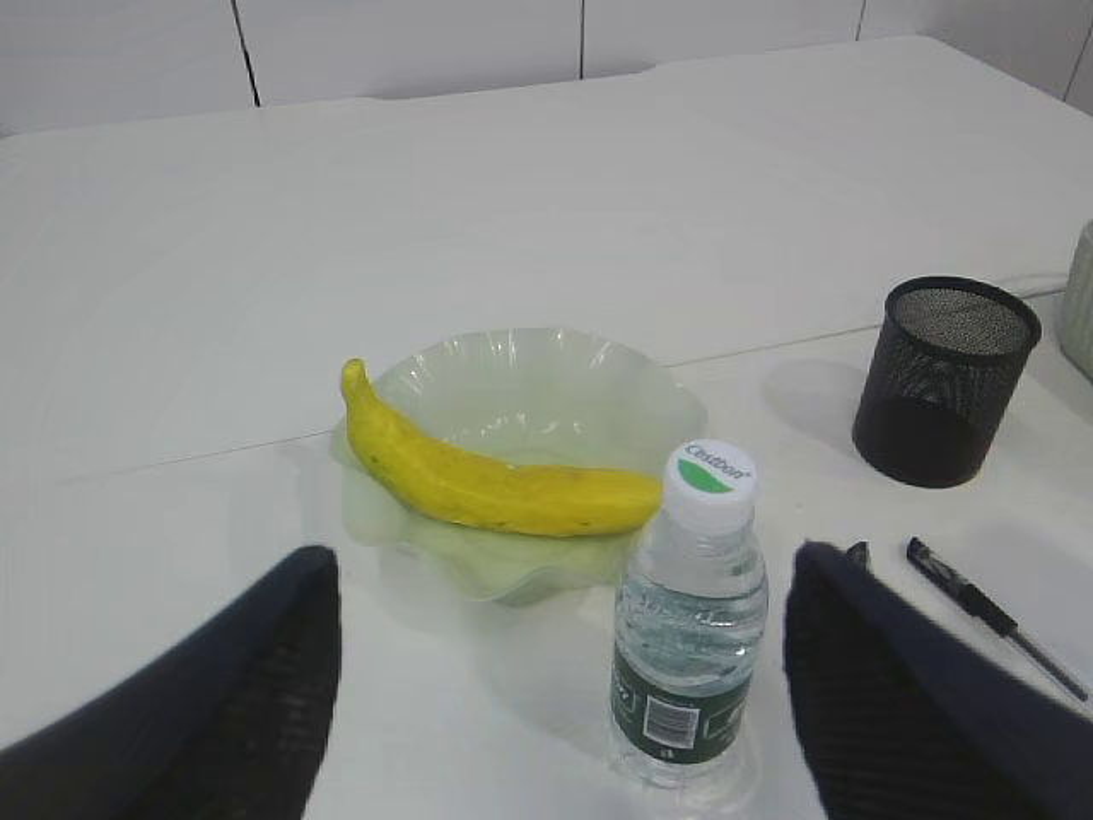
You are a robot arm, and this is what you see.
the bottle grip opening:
57 mm
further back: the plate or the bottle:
the plate
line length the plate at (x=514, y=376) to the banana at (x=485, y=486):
102 mm
